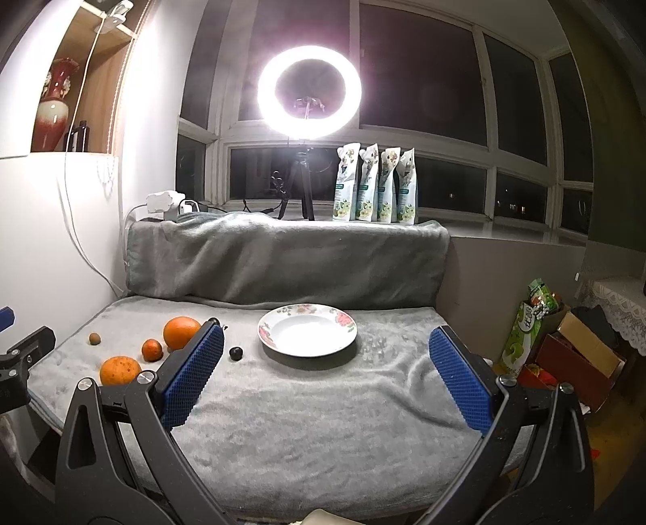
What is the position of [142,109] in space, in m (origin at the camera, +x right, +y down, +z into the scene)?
(-0.551, -0.438, 0.499)

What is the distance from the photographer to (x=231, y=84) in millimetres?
1068

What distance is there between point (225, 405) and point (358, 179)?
650 millimetres

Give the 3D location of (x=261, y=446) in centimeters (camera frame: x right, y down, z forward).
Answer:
(-7.2, 21.5, 21.2)

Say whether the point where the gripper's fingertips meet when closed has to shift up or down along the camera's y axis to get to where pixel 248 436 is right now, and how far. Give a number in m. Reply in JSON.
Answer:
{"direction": "down", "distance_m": 0.176}

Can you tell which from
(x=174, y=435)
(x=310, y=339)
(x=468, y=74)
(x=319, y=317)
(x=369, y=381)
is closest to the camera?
(x=174, y=435)

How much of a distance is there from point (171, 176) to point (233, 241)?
504 mm

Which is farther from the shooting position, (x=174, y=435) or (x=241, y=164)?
(x=241, y=164)

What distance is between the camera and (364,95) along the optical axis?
1150mm

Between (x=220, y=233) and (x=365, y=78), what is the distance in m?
1.200

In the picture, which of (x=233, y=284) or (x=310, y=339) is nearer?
(x=310, y=339)

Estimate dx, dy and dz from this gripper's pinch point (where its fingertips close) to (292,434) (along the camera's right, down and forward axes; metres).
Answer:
(-0.040, 0.174, 0.105)

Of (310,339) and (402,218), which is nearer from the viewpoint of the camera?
(310,339)

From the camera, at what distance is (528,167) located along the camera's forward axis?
1207 millimetres

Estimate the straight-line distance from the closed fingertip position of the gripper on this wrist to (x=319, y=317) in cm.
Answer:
38.1

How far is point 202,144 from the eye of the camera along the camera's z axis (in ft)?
3.603

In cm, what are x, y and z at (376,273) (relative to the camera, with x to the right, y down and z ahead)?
(11.7, 4.2, 55.6)

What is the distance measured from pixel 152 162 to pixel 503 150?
183.2 centimetres

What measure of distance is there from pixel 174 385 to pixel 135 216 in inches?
28.62

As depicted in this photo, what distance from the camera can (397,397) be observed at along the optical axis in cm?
29.1

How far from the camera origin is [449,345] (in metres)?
0.091

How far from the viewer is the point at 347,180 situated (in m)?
0.682

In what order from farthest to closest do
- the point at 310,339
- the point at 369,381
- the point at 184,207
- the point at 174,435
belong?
the point at 184,207, the point at 310,339, the point at 369,381, the point at 174,435

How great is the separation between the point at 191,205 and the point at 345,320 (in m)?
0.464

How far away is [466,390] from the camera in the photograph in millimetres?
72

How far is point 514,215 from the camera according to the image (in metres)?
1.324

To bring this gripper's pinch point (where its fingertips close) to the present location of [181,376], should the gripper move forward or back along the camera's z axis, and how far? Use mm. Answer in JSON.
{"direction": "back", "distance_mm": 60}
